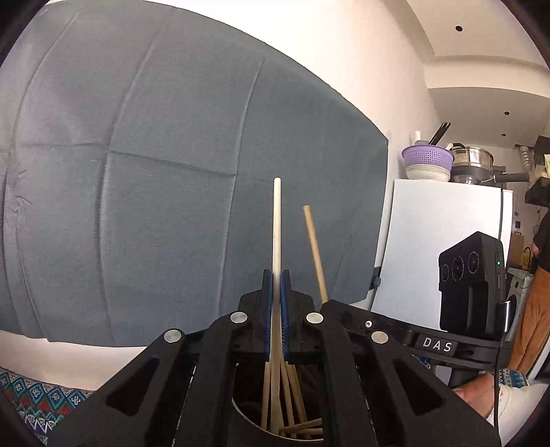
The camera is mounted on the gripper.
Where along the depth axis is the spot at pixel (421, 203), counting from the camera?
about 651 millimeters
Judging from the image, how far is the spot at pixel (179, 294) from the spot at pixel (204, 210)?
about 141 millimeters
Which is more close to camera, the spot at pixel (251, 305) or the spot at pixel (244, 356)?
the spot at pixel (244, 356)
How far does the spot at pixel (318, 330) lie from the point of view of this shot?
about 71 millimeters
Check whether the distance from the camera to the spot at pixel (179, 294) exceeds 500 millimeters.
no
